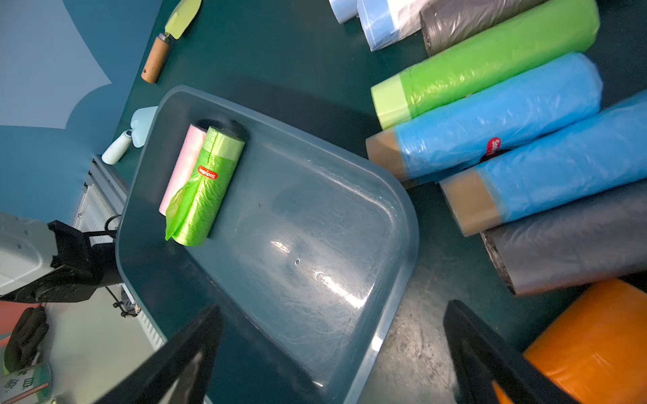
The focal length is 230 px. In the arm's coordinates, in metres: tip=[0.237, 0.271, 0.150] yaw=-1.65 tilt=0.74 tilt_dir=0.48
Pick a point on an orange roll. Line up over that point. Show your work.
Orange roll: at (589, 352)
Where the gripper would land: (390, 271)
Gap right in the image ≈ 0.117 m
Gap up in the image ≈ -0.030 m
Image right, in the arm's axes = (cos(yaw), sin(yaw)) = (cos(-1.65), sin(-1.65)) = (-0.079, -0.997)
Image up, in the arm's axes = (-sin(yaw), cos(yaw)) = (0.997, -0.079)
Move = gap right · image right + gap up · image up = 0.117 · (-0.079, -0.997) + (-0.030) · (0.997, -0.079) = (-0.039, -0.114) m
New position = tip + move = (0.237, 0.271) + (-0.039, -0.114) = (0.198, 0.157) m
Length of the move = √((-0.039)² + (-0.114)²) = 0.120 m
Already lined up (within 0.02 m)? 0.120 ≥ 0.02, so no
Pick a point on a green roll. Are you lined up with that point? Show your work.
Green roll: at (556, 28)
Where the gripper would land: (390, 271)
Gap right in the image ≈ 0.122 m
Gap up in the image ≈ 0.162 m
Image right, in the arm's axes = (cos(yaw), sin(yaw)) = (cos(-1.65), sin(-1.65)) = (-0.079, -0.997)
Image up, in the arm's axes = (-sin(yaw), cos(yaw)) = (0.997, -0.079)
Move = gap right · image right + gap up · image up = 0.122 · (-0.079, -0.997) + 0.162 · (0.997, -0.079) = (0.152, -0.134) m
New position = tip + move = (0.237, 0.271) + (0.152, -0.134) = (0.389, 0.137) m
Length of the move = √(0.152² + (-0.134)²) = 0.203 m
Lined up (within 0.02 m)? 0.203 ≥ 0.02, so no
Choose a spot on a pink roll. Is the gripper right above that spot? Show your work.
Pink roll: at (196, 135)
Where the gripper would land: (390, 271)
Gap right in the image ≈ -0.245 m
Gap up in the image ≈ 0.153 m
Image right, in the arm's axes = (cos(yaw), sin(yaw)) = (cos(-1.65), sin(-1.65)) = (-0.079, -0.997)
Image up, in the arm's axes = (-sin(yaw), cos(yaw)) = (0.997, -0.079)
Move = gap right · image right + gap up · image up = -0.245 · (-0.079, -0.997) + 0.153 · (0.997, -0.079) = (0.172, 0.232) m
New position = tip + move = (0.237, 0.271) + (0.172, 0.232) = (0.409, 0.503) m
Length of the move = √(0.172² + 0.232²) = 0.289 m
Lined up (within 0.02 m)? 0.289 ≥ 0.02, so no
